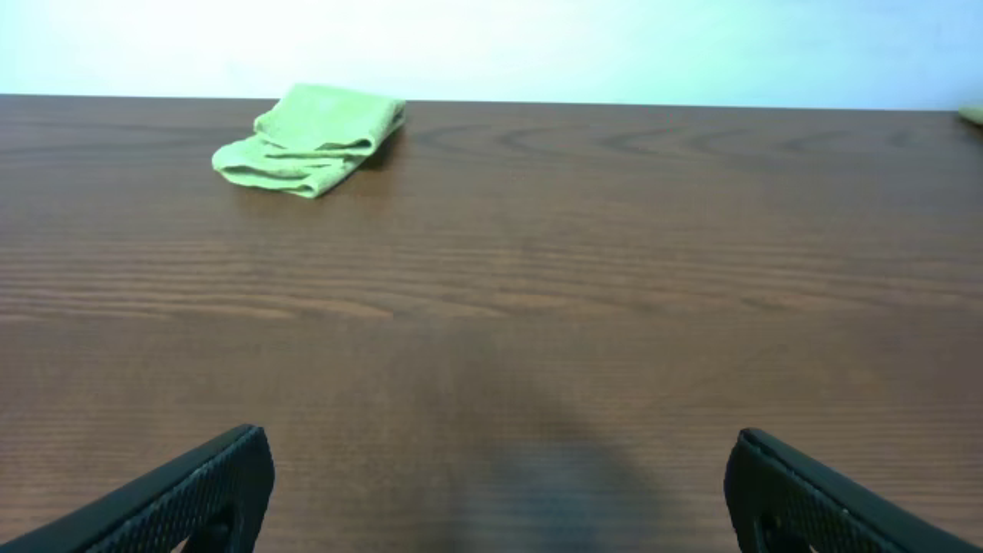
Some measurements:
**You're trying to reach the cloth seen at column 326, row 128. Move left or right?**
left

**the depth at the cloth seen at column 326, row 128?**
45.4 centimetres

